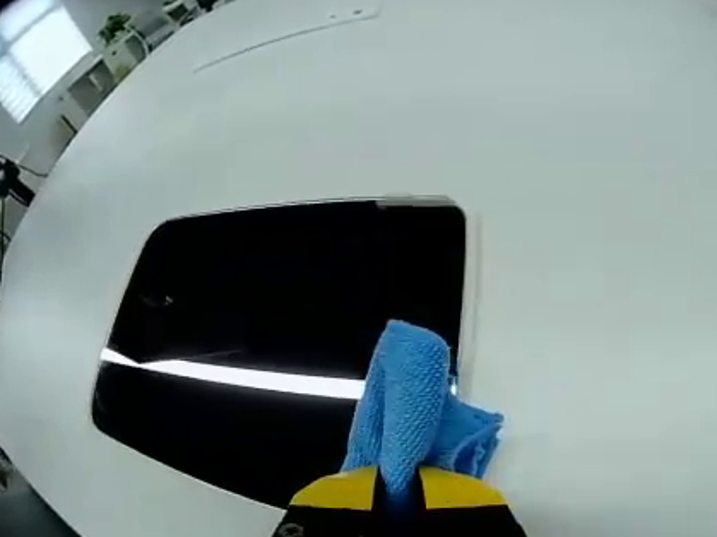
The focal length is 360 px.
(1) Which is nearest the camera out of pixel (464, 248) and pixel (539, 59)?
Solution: pixel (464, 248)
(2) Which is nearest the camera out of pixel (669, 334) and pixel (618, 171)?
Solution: pixel (669, 334)
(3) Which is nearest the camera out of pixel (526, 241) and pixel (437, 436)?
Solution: pixel (437, 436)
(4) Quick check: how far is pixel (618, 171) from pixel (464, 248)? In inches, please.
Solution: 4.6
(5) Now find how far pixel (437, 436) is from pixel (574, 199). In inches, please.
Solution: 5.7
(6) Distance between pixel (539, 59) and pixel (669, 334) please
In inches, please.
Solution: 10.1
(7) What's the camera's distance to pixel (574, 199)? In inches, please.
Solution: 6.6
